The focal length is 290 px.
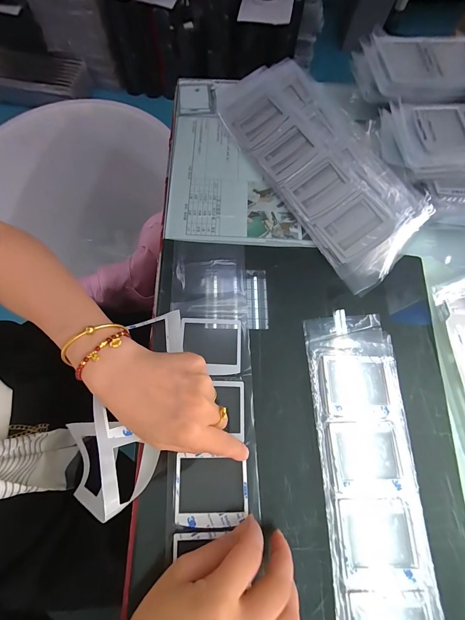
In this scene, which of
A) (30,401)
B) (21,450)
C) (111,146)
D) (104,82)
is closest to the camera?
(21,450)

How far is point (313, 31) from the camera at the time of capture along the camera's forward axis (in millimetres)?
1779

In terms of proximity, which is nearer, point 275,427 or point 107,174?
point 275,427

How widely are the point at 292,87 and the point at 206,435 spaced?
475 millimetres

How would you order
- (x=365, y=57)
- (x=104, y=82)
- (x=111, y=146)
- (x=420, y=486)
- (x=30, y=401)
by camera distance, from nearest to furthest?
1. (x=420, y=486)
2. (x=30, y=401)
3. (x=365, y=57)
4. (x=111, y=146)
5. (x=104, y=82)

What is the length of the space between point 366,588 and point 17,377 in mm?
447

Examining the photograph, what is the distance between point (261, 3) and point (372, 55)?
4.947 ft

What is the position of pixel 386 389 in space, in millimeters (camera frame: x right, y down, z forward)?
(157, 82, 304)

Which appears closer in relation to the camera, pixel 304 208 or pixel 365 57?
pixel 304 208

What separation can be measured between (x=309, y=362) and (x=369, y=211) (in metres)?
0.196

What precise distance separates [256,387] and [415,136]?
0.348 meters

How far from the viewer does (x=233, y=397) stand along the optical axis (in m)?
0.295

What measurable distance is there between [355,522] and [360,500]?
0.019 meters

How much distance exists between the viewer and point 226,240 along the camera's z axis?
0.360m

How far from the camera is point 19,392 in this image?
1.224ft

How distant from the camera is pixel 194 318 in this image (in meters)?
0.319

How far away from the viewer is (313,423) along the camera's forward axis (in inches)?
11.58

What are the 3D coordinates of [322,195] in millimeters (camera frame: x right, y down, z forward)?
(112, -145, 371)

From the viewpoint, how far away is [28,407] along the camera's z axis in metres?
0.375

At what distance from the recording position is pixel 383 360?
31.5 cm

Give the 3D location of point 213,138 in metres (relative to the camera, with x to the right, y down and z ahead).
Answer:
(-0.030, -0.252, 0.418)

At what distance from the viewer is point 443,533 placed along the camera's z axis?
272 mm
